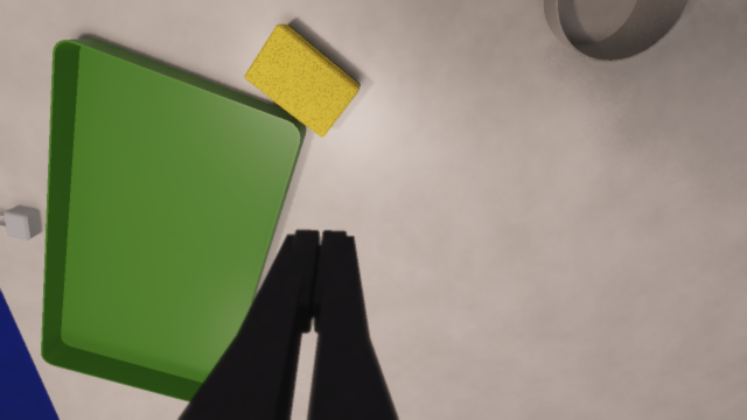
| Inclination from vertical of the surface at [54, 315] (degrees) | 0 |
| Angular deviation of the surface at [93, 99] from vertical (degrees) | 90 |
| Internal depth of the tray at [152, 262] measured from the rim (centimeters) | 3.1 |
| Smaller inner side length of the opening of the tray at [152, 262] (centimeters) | 21.8 |
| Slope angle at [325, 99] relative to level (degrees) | 0 |
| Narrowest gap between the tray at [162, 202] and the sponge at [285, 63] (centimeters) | 0.6 |
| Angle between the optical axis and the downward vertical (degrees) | 24 |
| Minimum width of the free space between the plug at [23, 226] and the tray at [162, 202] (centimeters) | 2.6 |
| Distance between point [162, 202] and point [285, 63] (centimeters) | 21.6 |
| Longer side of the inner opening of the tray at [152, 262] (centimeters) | 39.4 |
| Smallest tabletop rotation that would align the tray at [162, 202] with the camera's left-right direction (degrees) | 69 |
